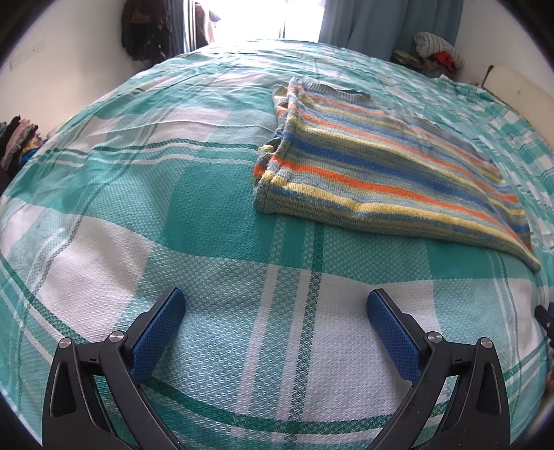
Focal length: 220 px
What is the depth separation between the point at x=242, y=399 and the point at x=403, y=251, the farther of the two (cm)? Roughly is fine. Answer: 5cm
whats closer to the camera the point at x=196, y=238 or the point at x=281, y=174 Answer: the point at x=196, y=238
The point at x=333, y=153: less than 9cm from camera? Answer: nope
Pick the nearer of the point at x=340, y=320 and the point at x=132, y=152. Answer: the point at x=340, y=320
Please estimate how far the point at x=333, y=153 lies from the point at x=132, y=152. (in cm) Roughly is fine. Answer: 19cm
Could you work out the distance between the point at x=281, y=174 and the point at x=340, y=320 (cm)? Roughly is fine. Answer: 9cm
